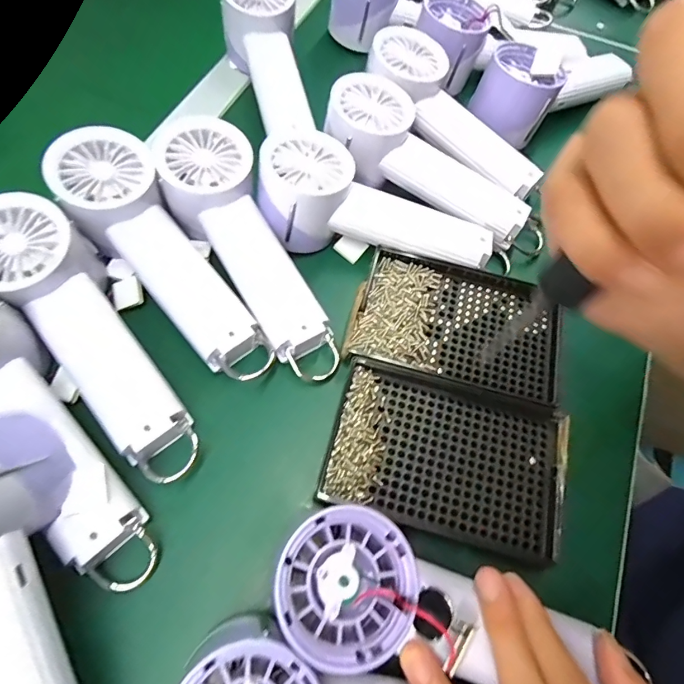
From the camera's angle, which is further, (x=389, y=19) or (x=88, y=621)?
(x=389, y=19)

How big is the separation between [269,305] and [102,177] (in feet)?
0.438

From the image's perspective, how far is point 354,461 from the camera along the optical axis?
254 millimetres

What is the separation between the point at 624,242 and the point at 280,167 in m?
0.226

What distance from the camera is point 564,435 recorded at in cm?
26.5

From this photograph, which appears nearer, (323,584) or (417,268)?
(323,584)

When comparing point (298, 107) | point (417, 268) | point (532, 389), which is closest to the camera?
point (532, 389)

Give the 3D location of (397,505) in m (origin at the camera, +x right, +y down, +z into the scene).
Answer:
(0.032, 0.094, 0.250)

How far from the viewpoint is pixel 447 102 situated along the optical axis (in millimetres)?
364

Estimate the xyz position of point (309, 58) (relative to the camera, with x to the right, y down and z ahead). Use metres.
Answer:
(-0.035, -0.300, 0.460)

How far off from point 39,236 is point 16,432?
118 millimetres

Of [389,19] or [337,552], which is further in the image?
[389,19]

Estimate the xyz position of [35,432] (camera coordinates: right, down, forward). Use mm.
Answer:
(-158, 47, 224)

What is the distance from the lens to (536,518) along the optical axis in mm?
252

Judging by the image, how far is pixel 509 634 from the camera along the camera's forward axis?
0.649 ft

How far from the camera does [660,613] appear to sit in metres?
0.352

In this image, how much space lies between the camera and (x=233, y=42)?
15.58 inches

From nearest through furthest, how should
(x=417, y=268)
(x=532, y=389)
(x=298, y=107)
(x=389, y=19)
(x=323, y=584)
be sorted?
(x=323, y=584), (x=532, y=389), (x=417, y=268), (x=298, y=107), (x=389, y=19)

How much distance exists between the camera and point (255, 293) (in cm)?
29.3

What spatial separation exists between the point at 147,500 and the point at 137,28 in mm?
1074

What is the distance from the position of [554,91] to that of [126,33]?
972 mm

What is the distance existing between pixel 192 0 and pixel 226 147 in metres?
0.901

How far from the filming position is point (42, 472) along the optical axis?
8.13 inches
